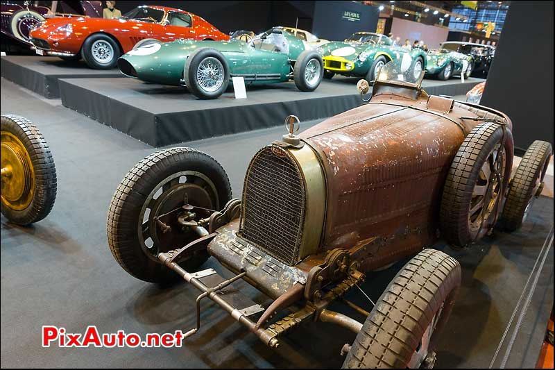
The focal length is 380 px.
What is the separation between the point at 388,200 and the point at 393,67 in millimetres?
1548

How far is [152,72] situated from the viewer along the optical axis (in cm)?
560

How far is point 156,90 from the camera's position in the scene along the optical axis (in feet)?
20.4

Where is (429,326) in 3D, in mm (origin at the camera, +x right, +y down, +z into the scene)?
(641, 596, 1585)

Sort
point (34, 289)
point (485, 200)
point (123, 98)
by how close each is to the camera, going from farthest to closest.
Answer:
point (123, 98), point (485, 200), point (34, 289)

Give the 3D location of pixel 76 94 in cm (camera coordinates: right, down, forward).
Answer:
(-321, -145, 602)

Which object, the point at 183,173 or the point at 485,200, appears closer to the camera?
the point at 183,173

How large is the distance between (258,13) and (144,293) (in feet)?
11.8

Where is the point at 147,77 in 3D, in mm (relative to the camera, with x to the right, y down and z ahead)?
(-1955, -1616, 5660)

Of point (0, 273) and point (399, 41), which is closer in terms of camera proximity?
point (0, 273)

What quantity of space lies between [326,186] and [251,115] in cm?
405

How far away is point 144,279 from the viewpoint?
2.34 metres

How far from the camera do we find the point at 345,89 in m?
7.91

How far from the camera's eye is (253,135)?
5715 millimetres

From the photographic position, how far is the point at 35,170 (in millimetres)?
2654

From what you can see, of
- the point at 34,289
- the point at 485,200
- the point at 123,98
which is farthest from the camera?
the point at 123,98

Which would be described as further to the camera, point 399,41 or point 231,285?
point 399,41

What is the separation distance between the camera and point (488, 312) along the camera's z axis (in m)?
2.53

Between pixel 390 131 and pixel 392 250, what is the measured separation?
75cm

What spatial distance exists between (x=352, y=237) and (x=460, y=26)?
4868 millimetres

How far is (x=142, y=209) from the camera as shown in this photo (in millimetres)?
2240

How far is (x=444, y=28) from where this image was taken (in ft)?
20.0

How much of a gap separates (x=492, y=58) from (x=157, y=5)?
6.42 meters
